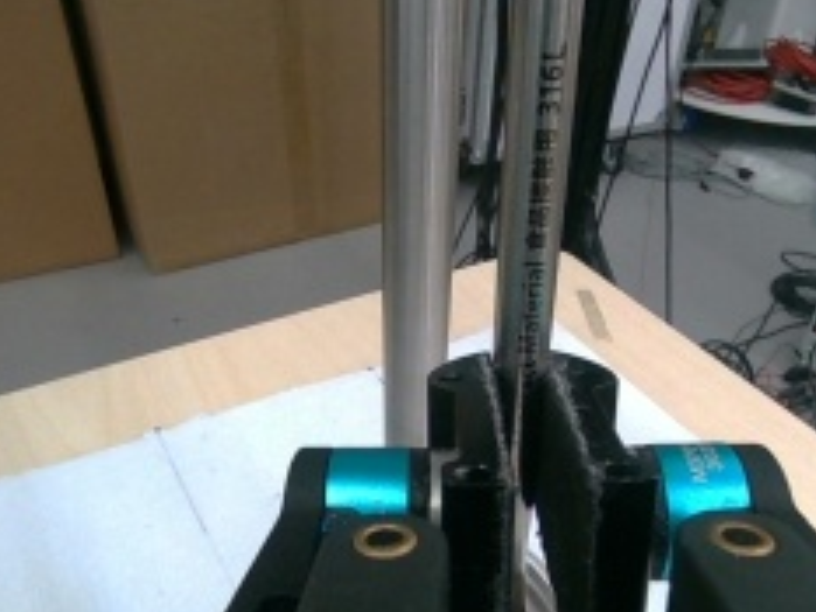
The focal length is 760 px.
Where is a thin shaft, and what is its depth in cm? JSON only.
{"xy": [425, 26], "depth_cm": 16.9}
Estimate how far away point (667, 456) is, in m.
0.09
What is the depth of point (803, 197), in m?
2.26
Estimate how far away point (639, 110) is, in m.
2.29
